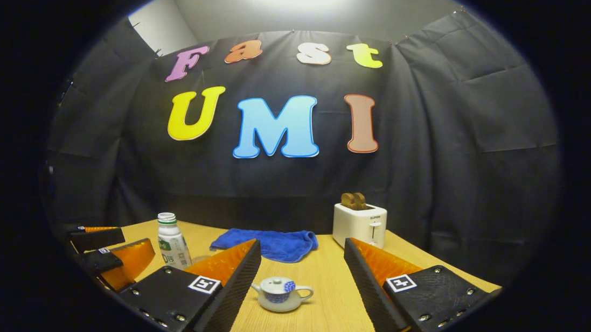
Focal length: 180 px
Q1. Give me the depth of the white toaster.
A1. About 454 mm.

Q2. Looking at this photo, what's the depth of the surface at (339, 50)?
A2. About 827 mm.

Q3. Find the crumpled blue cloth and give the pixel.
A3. (270, 244)

